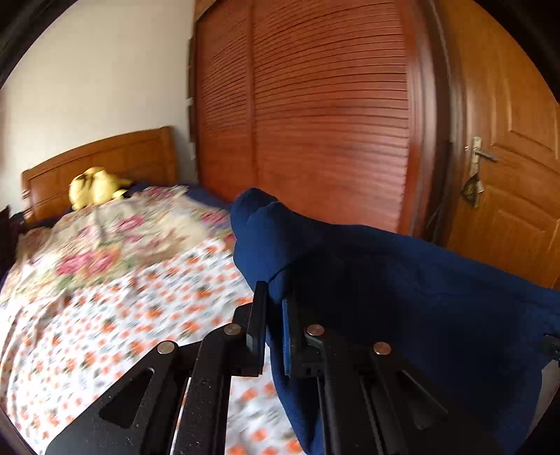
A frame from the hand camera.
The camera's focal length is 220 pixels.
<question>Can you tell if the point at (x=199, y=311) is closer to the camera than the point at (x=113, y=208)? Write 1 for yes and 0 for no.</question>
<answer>1</answer>
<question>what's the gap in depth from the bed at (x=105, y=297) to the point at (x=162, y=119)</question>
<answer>~98.3 cm</answer>
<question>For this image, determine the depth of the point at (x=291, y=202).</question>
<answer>~80.2 cm</answer>
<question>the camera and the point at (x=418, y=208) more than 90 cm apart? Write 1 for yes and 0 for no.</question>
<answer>0</answer>
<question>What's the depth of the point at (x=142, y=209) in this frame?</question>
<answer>~105.3 cm</answer>
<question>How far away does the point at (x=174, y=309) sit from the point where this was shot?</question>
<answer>~44.6 cm</answer>
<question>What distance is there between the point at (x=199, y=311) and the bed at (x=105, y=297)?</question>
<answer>~30.9 cm</answer>
